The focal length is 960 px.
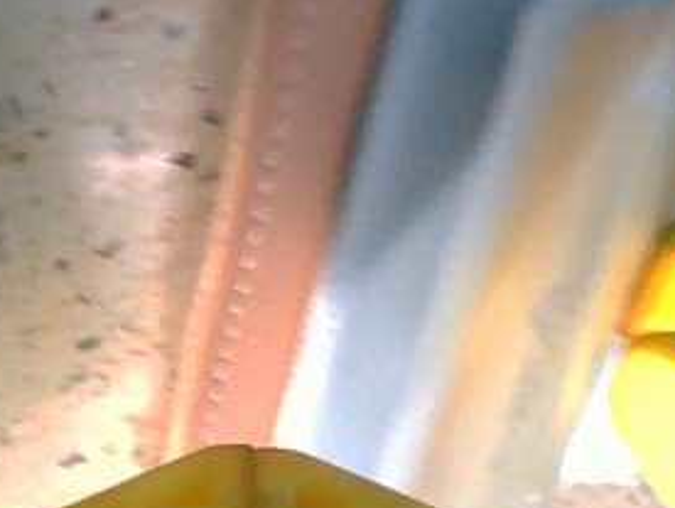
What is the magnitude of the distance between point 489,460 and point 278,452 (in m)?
0.06

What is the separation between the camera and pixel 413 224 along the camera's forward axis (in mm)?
106

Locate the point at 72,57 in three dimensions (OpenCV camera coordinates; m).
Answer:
(-0.022, -0.016, 0.077)

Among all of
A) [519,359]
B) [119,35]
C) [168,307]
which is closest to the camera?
[119,35]

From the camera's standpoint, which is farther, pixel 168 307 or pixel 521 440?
pixel 521 440

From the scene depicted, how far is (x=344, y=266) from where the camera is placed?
0.10 m

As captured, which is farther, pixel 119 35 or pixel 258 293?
pixel 258 293

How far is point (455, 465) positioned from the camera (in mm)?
138

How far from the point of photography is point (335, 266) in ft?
0.34

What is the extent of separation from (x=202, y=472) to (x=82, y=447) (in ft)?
0.08

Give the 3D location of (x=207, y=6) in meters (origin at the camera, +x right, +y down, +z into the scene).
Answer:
(-0.012, -0.022, 0.083)

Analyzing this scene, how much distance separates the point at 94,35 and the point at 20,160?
0.041 feet

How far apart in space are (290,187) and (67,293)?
0.081ft

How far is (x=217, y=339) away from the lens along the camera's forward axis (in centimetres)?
10.6

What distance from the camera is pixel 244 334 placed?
106mm

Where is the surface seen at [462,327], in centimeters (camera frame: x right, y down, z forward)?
(1.5, 0.9, 12.1)

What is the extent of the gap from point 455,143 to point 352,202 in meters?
0.01

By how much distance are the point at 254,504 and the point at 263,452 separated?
0.033ft

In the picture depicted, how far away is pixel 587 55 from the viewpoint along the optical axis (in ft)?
0.35

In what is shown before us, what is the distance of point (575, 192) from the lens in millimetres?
119

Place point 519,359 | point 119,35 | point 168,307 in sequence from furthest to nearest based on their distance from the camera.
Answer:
point 519,359 > point 168,307 > point 119,35

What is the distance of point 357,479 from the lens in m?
0.08

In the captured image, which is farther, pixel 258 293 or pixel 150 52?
pixel 258 293
